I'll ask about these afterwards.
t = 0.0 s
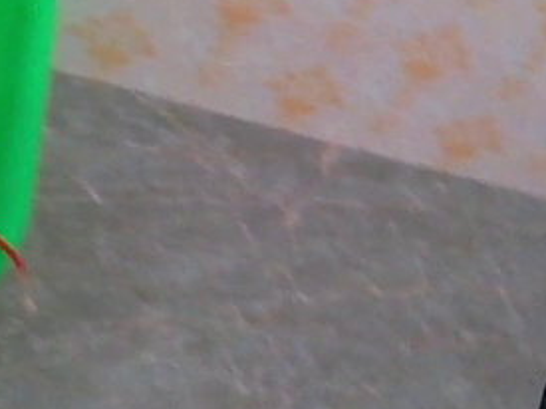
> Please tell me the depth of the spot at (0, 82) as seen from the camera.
406 mm.
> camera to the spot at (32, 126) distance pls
356 mm.
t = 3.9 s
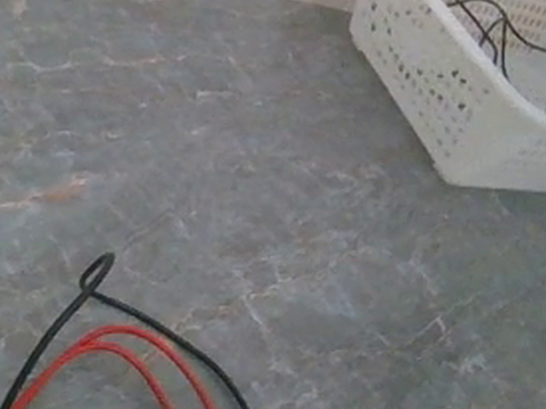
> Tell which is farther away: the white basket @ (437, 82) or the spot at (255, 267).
The white basket @ (437, 82).
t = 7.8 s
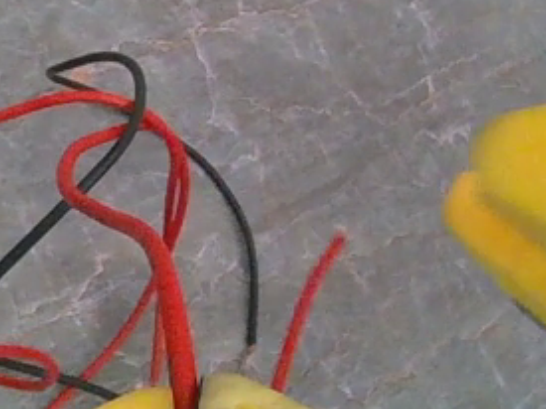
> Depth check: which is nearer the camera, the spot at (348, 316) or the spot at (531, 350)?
The spot at (348, 316).
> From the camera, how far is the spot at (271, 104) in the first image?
571 mm.
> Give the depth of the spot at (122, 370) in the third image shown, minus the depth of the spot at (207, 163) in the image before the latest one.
-213 mm.
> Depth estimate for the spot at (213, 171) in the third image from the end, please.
530 mm.
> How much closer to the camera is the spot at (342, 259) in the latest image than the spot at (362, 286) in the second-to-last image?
141 mm.
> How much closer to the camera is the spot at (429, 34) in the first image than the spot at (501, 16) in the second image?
280 mm.
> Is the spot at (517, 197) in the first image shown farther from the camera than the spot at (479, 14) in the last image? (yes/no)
Yes.
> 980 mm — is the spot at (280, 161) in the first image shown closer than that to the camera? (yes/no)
Yes.
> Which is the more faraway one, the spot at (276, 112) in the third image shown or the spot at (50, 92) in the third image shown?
The spot at (276, 112) in the third image shown.
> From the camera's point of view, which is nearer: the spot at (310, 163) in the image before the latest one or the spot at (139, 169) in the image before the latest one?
The spot at (139, 169) in the image before the latest one.
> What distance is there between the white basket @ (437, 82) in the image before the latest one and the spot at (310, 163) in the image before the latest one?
124 mm.
